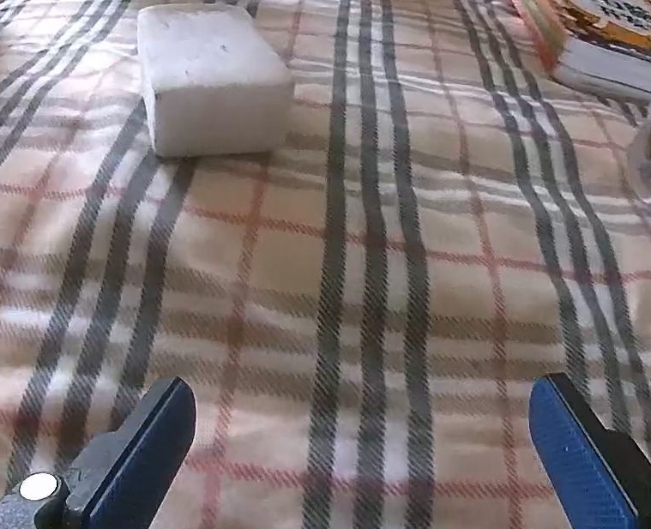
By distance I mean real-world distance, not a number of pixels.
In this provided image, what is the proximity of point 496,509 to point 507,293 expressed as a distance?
7.0 centimetres

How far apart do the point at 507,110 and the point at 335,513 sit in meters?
0.20

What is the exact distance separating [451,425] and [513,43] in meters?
0.25

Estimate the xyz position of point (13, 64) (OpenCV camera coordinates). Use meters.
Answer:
(-0.160, -0.098, 0.221)

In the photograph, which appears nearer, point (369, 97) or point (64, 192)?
point (64, 192)

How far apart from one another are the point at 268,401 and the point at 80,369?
5.3 centimetres

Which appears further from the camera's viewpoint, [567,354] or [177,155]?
[177,155]

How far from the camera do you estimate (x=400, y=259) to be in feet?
0.55

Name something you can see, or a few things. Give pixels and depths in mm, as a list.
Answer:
- book [611,21]: 294 mm
- white foam block [212,90]: 166 mm

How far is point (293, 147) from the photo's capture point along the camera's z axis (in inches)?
7.81

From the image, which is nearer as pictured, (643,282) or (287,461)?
(287,461)

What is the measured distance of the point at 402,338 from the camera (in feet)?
0.50

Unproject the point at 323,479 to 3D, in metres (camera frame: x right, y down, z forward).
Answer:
(-0.001, 0.054, 0.126)

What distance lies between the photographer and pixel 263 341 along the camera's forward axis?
0.476 feet

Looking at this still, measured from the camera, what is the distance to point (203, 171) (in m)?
0.18

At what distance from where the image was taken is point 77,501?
7.1 cm

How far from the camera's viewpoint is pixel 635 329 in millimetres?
161

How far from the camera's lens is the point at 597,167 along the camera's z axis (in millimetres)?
214
